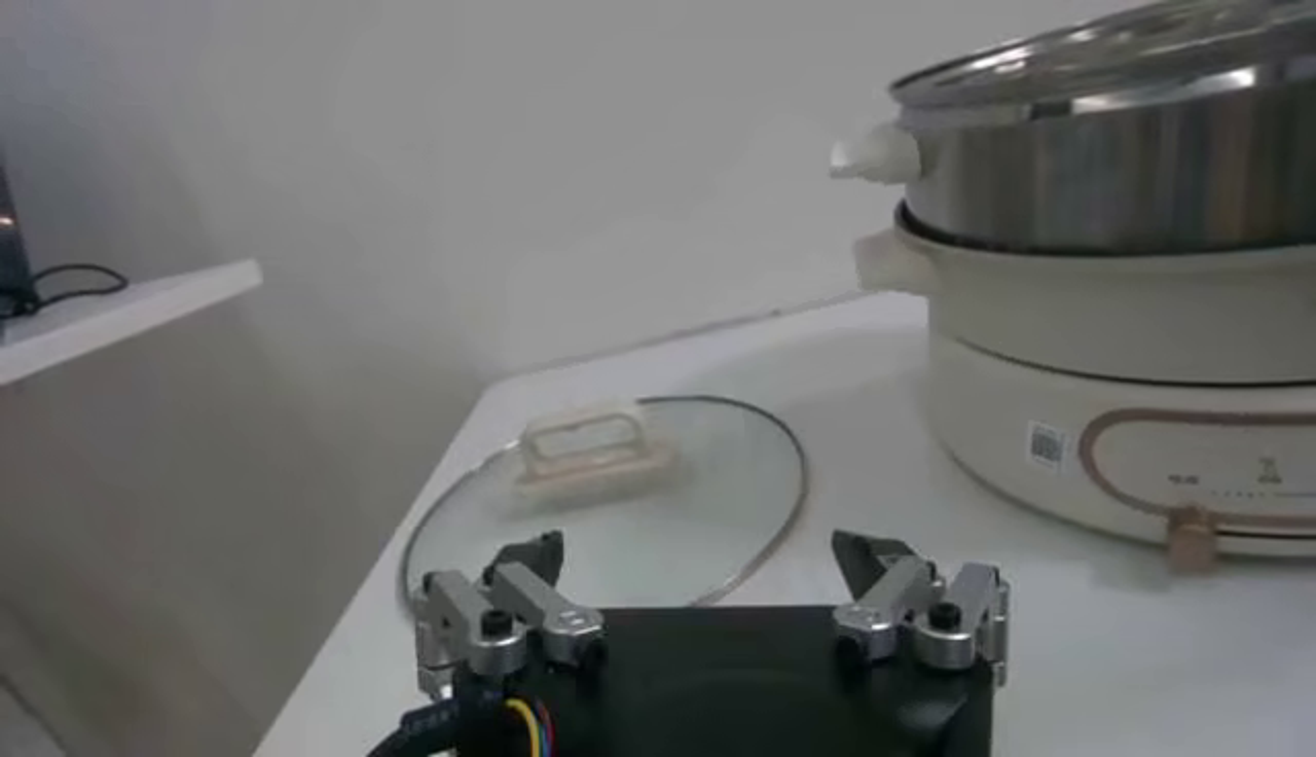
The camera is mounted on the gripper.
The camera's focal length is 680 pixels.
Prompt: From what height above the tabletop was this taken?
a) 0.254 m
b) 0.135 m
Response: a

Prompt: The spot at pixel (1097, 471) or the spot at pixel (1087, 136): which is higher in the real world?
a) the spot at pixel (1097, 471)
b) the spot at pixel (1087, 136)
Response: b

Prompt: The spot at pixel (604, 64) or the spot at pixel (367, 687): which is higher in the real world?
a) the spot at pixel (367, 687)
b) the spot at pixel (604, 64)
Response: b

